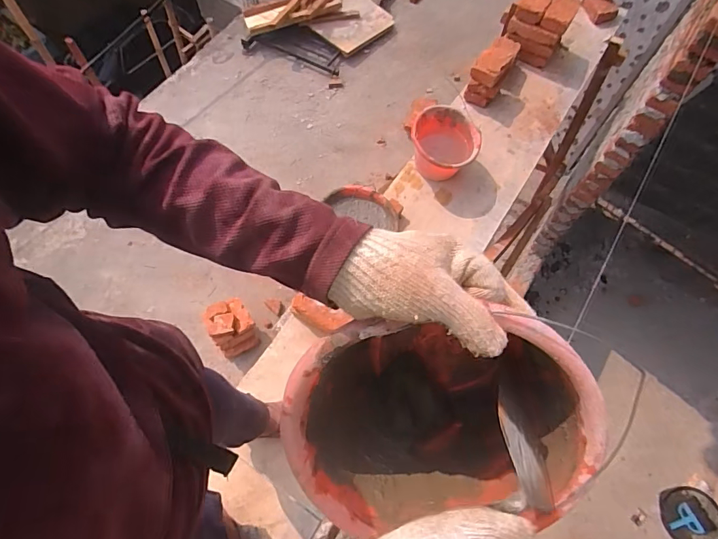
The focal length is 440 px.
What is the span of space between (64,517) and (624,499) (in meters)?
2.66

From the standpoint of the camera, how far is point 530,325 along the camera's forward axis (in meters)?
0.31

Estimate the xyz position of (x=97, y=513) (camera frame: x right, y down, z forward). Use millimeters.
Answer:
(-132, 123, 221)

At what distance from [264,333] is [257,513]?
59.14 inches

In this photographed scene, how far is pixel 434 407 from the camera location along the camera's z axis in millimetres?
501

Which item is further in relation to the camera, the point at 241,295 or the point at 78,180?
the point at 241,295

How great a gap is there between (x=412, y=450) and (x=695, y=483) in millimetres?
2493

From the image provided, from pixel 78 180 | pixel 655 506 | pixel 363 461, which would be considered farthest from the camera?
pixel 655 506

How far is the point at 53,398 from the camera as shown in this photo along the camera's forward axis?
0.20 metres

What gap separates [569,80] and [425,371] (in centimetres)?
177.9

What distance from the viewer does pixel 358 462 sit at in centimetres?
43.8

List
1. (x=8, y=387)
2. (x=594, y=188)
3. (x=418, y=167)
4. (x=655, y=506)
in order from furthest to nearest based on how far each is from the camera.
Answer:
(x=655, y=506)
(x=594, y=188)
(x=418, y=167)
(x=8, y=387)

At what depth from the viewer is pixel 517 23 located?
1726 millimetres

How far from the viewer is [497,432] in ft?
1.53

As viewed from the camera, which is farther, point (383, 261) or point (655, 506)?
point (655, 506)

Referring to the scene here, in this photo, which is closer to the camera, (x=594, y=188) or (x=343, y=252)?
(x=343, y=252)

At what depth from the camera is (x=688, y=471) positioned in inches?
86.87

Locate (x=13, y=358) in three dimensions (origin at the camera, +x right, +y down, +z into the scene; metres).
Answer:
(-0.144, 0.037, 0.183)

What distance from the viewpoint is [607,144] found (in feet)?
5.91

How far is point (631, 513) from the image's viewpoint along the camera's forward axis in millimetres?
2151

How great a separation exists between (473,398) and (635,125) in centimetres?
158.0

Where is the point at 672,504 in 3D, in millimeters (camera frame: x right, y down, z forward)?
(1545, 1158, 2164)

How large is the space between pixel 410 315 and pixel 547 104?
1741 mm
